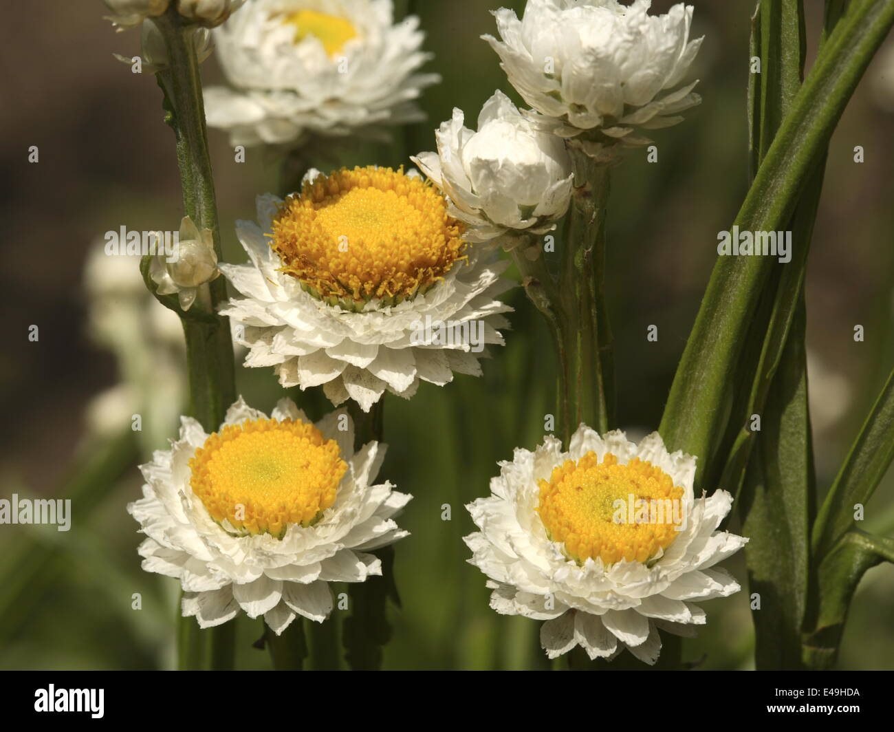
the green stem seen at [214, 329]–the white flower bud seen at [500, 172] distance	0.02 m.
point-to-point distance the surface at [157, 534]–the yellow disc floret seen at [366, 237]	0.02 m.
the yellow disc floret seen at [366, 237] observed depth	0.10 m.
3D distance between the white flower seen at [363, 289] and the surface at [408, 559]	0.05 m.
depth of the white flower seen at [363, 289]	0.10 m.
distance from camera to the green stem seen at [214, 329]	0.10 m.
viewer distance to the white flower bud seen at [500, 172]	0.09 m.
